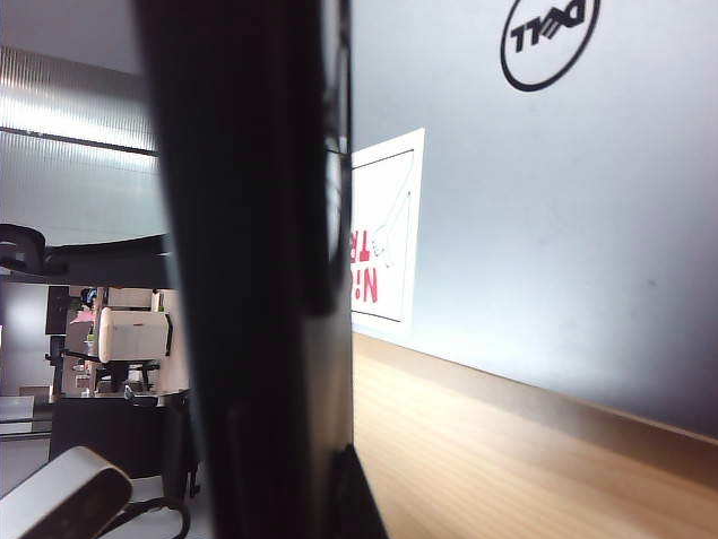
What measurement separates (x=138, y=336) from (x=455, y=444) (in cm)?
473.1

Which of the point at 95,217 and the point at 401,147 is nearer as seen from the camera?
the point at 401,147

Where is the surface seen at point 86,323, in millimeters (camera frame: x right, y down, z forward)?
(-2380, 474, 4551)

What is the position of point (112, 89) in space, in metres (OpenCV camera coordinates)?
(-1.840, -1.343, 3.883)

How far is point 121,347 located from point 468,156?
4.78 meters

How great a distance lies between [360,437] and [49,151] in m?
4.50

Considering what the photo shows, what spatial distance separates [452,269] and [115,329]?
474.4 cm

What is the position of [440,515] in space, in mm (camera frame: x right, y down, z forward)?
(36, 108, 225)

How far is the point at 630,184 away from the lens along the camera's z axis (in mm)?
133

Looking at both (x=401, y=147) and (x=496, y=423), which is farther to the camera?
(x=401, y=147)

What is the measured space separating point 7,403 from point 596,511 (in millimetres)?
5018

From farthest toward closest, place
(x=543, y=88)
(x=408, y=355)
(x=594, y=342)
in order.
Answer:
(x=408, y=355) → (x=543, y=88) → (x=594, y=342)

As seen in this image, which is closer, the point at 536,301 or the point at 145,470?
the point at 536,301

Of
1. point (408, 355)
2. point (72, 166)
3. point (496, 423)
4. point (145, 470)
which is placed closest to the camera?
point (496, 423)

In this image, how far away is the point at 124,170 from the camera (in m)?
4.17

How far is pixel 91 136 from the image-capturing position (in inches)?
157.02

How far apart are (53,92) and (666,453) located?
14.912ft

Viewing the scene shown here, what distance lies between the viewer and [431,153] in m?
0.21

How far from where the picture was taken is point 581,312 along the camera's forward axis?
14.4cm

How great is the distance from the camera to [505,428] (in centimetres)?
19.4

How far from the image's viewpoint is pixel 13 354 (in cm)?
428.0

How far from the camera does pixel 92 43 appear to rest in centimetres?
359.1

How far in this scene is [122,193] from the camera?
13.886 ft
